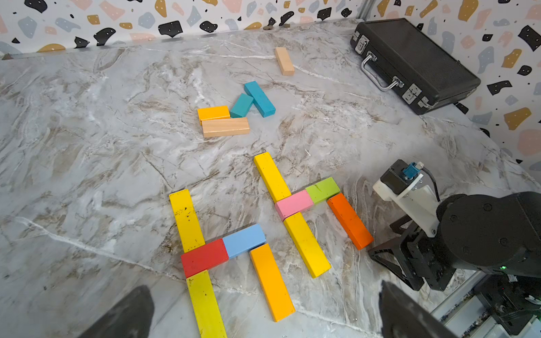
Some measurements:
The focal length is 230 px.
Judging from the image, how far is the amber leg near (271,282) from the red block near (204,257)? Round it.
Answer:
4 inches.
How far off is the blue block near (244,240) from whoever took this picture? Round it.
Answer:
13 inches.
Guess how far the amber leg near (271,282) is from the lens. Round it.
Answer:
12 inches.
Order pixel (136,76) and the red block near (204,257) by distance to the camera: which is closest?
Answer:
The red block near (204,257).
